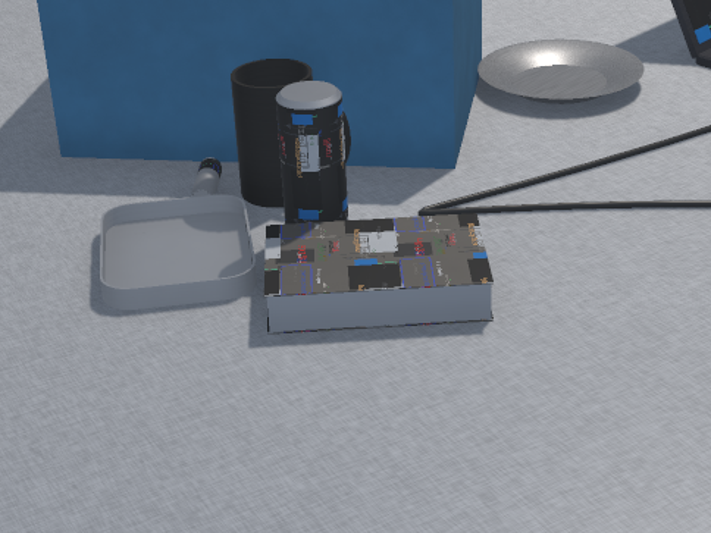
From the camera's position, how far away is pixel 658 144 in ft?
4.54

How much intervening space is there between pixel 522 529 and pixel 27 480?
324 millimetres

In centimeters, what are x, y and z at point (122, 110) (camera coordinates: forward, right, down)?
(139.6, -21.8, -14.6)

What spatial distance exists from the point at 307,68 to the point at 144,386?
363mm

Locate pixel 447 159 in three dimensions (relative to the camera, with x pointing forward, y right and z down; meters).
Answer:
(1.363, 0.084, -0.098)

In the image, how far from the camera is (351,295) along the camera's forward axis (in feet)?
3.65

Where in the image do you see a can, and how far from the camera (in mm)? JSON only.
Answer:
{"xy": [312, 151], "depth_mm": 1188}

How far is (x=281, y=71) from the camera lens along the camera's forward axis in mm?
1322

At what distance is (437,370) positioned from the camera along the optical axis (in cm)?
106.7

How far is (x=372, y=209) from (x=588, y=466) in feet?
1.34

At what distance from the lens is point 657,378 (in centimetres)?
104.6

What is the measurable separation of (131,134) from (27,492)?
20.51 inches

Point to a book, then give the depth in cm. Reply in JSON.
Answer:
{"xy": [376, 273], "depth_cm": 112.9}

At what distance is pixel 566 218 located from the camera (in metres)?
1.27

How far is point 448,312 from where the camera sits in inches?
44.13

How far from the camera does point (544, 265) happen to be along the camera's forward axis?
3.932 ft
